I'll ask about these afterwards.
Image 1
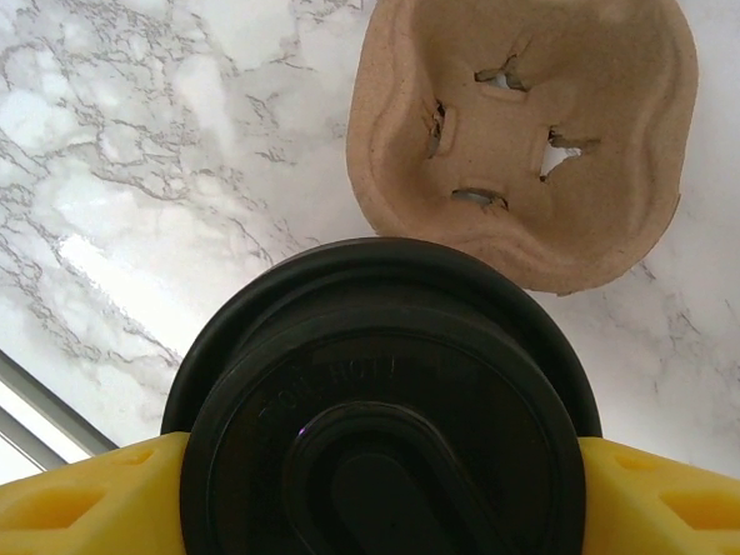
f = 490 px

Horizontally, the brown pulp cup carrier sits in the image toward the right.
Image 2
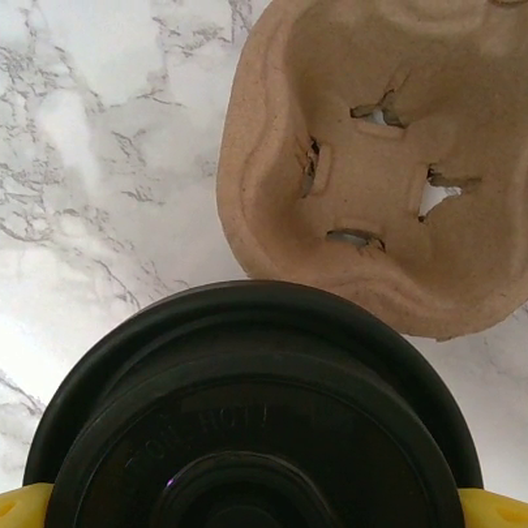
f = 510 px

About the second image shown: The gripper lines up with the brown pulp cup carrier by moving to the right.
